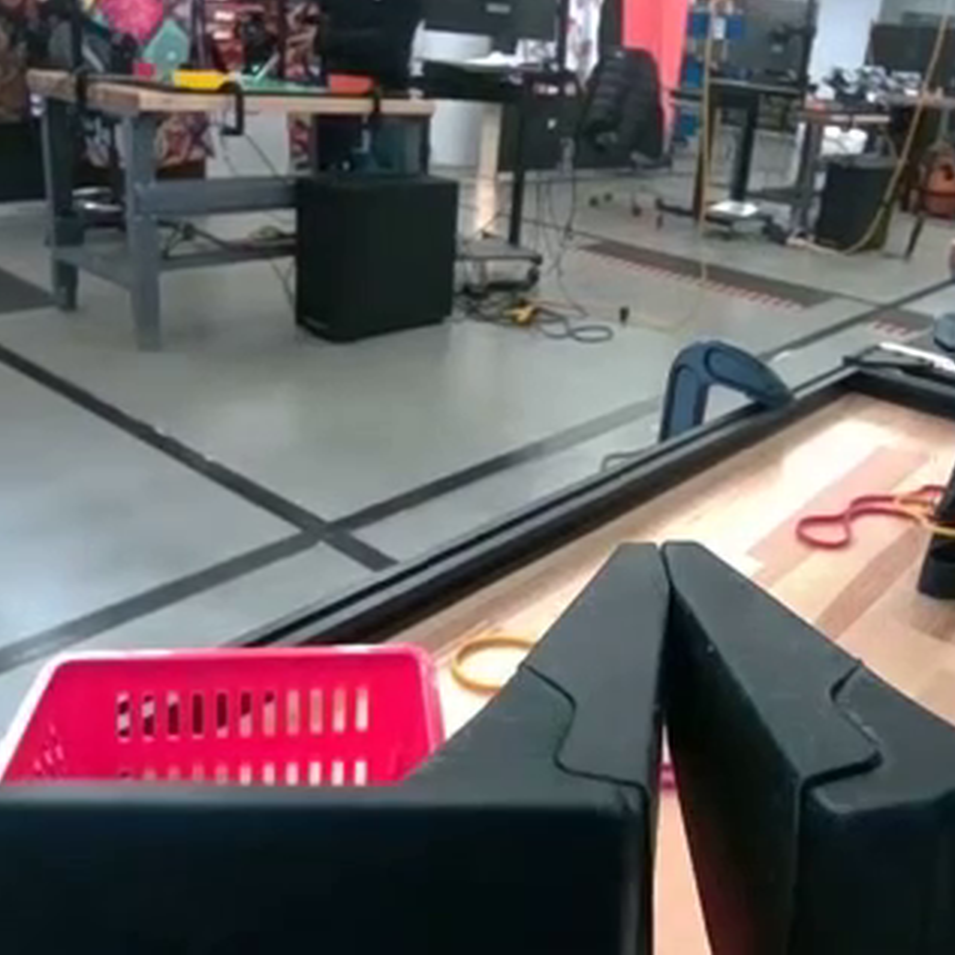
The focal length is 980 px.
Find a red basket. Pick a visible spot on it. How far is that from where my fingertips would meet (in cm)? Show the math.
Where the fingertips would meet: pixel (669, 593), depth ~ 11.0 cm
Red basket: pixel (302, 715), depth ~ 29.5 cm
Forward = object depth - fingertip depth = 29.5 - 11.0 = 18.5 cm
Right of the fingertips ~ -9.4 cm
Down from the fingertips ~ 7.0 cm
Distance = sqrt(forward**2 + right**2 + down**2) = sqrt(18.5**2 + (-9.4)**2 + 7.0**2) = 21.9 cm
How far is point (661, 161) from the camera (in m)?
5.320
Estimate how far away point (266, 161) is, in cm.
418.4
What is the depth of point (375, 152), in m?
3.637
